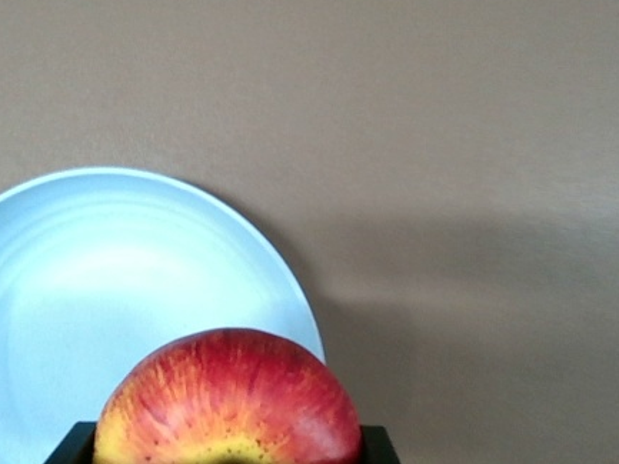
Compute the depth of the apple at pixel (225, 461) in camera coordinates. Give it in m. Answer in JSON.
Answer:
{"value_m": 0.119}
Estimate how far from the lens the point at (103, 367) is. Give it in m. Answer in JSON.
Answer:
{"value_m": 0.256}
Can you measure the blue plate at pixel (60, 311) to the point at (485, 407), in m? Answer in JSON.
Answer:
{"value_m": 0.209}
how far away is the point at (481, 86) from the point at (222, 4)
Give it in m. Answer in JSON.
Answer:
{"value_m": 0.127}
